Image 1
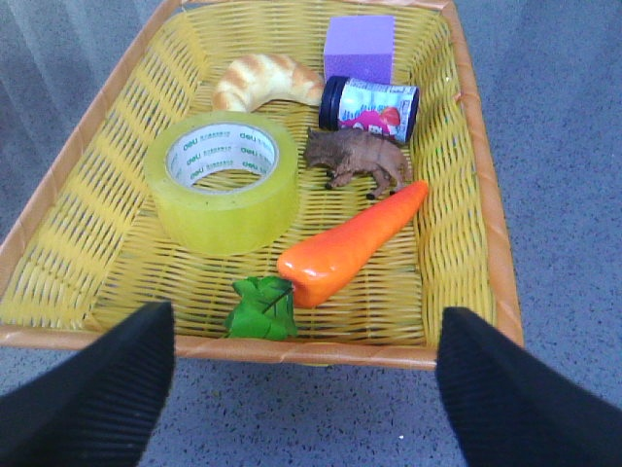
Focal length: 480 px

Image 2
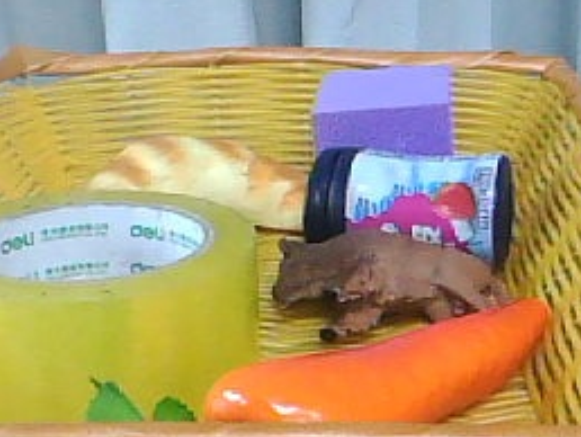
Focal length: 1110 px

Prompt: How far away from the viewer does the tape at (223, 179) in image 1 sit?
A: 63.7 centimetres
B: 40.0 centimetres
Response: B

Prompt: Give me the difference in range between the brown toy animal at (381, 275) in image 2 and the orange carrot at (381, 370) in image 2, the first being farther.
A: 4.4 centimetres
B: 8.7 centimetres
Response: B

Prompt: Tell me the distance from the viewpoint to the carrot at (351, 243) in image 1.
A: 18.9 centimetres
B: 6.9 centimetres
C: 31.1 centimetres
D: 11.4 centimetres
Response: C

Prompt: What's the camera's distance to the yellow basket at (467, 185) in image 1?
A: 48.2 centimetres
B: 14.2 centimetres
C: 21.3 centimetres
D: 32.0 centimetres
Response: D

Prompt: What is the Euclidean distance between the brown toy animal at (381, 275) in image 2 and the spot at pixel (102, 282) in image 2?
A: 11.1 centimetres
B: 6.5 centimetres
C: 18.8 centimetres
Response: A

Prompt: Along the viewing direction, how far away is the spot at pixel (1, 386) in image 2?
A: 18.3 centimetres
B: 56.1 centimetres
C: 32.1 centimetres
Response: C

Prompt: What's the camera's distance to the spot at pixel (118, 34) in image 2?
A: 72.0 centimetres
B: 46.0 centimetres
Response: A

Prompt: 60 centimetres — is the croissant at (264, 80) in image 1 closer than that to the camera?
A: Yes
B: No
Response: A

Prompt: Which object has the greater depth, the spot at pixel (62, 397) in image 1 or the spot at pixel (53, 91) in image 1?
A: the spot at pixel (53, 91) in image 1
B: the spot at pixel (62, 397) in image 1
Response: A

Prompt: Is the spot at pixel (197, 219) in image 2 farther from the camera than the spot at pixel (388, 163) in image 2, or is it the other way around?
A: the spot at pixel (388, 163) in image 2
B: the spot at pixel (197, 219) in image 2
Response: A

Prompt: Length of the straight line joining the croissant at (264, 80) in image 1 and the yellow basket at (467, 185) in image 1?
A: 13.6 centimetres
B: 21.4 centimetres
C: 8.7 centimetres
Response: B

